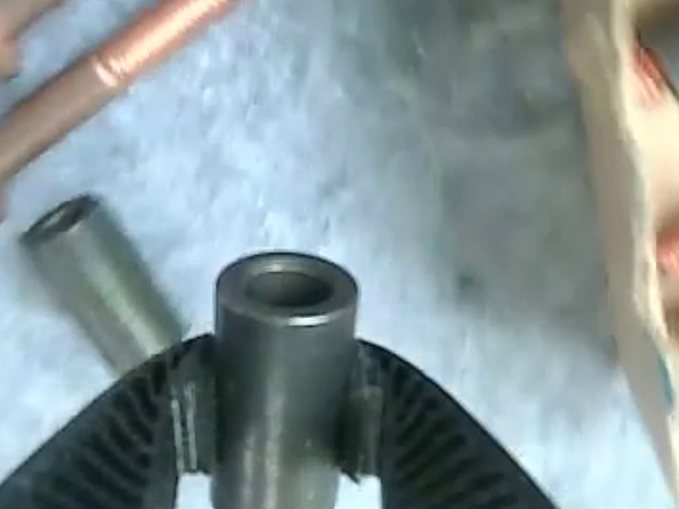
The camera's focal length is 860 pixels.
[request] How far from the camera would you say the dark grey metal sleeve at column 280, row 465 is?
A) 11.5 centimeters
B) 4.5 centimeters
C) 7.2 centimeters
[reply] A) 11.5 centimeters
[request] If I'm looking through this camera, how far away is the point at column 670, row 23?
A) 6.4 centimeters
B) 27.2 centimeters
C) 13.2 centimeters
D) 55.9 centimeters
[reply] C) 13.2 centimeters
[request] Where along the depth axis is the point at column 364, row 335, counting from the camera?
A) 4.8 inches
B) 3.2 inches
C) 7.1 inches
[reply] C) 7.1 inches
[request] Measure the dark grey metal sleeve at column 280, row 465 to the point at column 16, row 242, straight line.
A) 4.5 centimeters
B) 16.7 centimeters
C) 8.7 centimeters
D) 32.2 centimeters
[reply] C) 8.7 centimeters
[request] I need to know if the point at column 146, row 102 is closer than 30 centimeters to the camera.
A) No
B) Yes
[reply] B) Yes
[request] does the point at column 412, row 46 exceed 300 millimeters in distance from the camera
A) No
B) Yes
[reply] A) No
